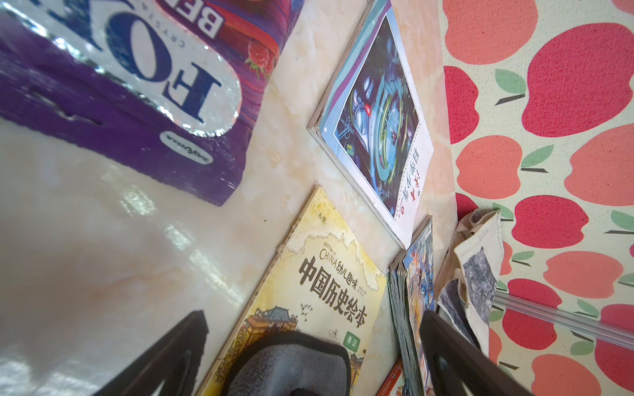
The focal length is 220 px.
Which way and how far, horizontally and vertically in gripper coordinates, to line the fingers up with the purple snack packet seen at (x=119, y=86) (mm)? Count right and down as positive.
-70, -84
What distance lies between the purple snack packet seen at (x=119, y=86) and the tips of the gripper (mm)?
113
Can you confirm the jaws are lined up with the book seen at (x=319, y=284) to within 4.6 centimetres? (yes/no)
no
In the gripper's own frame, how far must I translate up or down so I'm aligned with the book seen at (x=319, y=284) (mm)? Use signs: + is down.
72
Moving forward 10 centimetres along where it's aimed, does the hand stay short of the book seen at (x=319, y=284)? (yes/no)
no
